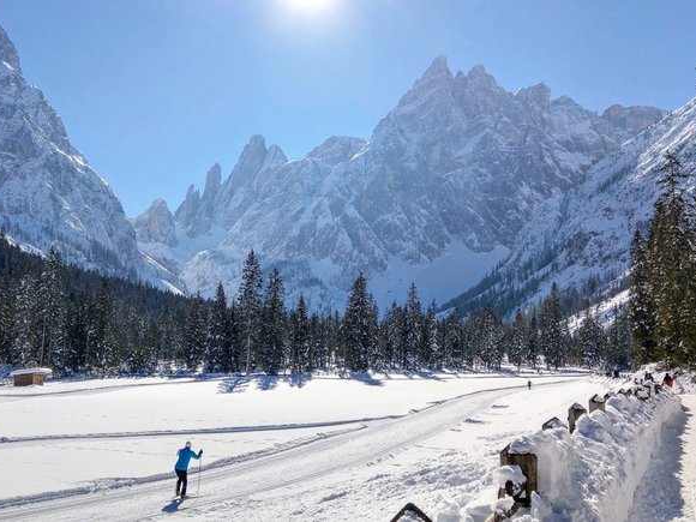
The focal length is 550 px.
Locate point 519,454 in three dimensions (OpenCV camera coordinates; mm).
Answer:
(2040, 2309, 6603)

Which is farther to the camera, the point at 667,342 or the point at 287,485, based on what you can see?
the point at 667,342

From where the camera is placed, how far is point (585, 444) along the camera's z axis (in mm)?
10478

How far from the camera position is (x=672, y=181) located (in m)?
49.9

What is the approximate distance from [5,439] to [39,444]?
6.84ft

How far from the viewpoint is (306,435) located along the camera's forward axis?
27.6 m

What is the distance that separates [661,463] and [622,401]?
8.13 ft

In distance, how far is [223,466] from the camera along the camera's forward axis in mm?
20517

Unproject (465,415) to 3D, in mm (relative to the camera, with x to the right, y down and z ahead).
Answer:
(7641, 10138, 36142)

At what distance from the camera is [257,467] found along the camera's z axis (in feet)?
65.7

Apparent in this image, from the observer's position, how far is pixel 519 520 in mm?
6062

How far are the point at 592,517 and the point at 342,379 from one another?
68.6 meters

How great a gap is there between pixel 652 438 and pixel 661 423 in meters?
4.85

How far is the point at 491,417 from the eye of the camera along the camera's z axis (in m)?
35.2

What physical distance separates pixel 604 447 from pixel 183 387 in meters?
52.9

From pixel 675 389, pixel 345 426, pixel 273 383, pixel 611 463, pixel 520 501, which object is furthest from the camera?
pixel 273 383

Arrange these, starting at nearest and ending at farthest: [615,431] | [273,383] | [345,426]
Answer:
1. [615,431]
2. [345,426]
3. [273,383]

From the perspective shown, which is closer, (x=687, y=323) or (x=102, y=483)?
(x=102, y=483)

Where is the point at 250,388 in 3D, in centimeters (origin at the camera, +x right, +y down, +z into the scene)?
(-1017, 1316, 5681)

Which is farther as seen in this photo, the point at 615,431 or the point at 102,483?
the point at 102,483

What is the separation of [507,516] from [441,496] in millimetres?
5324

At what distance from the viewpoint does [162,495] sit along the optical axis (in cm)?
1638

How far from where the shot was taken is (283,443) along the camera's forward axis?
2476 cm
